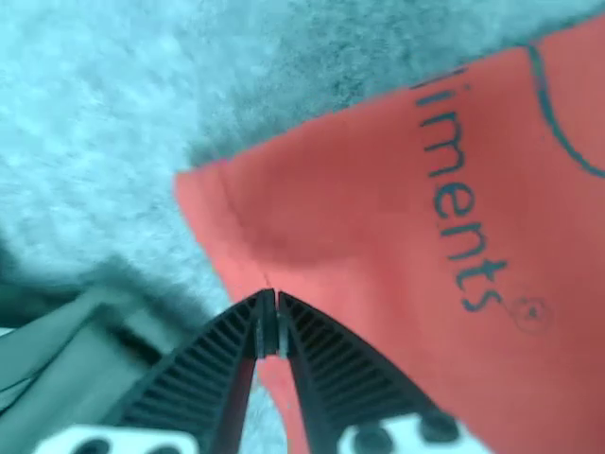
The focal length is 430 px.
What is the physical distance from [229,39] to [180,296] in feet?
0.298

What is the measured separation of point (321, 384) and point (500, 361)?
0.090 m

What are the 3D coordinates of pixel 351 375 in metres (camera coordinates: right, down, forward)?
(0.011, 0.032, 0.092)

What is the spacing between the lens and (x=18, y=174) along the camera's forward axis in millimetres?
155

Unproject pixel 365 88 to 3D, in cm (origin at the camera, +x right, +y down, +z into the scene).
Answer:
(2.1, -4.5, 13.9)

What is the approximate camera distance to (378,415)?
0.081 meters

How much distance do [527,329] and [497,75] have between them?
85 millimetres

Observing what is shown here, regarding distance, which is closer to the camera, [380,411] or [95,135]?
[380,411]

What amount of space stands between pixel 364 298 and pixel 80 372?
0.312ft

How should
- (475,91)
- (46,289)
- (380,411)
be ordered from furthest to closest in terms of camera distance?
(46,289) > (475,91) > (380,411)

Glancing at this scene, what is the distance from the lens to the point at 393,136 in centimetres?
13.3

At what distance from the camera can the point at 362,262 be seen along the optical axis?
0.139m

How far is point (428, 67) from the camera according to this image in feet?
0.446

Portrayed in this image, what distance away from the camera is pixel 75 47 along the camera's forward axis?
145 millimetres

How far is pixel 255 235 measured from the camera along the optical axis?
0.148 metres

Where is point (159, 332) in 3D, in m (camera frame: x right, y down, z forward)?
(-0.047, 0.035, 0.143)

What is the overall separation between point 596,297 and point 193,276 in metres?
0.138

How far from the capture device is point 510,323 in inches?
5.78

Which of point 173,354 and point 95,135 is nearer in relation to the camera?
point 173,354

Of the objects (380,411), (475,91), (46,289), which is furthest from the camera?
(46,289)

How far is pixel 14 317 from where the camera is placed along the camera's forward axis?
0.154m

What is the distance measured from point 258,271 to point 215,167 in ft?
0.128

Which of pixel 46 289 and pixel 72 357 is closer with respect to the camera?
pixel 72 357
